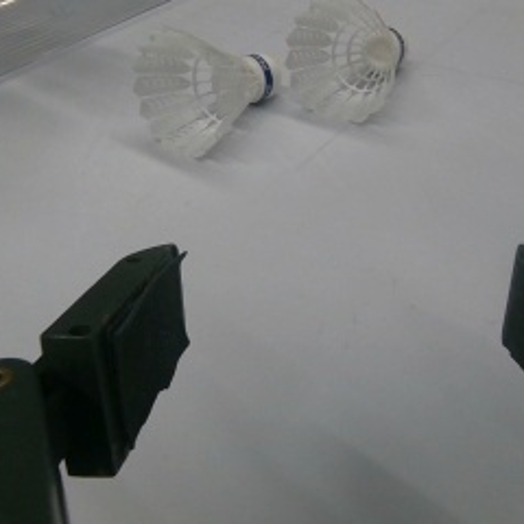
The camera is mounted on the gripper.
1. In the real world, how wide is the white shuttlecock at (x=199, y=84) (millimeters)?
56 mm.
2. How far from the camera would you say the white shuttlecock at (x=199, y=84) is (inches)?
10 in.
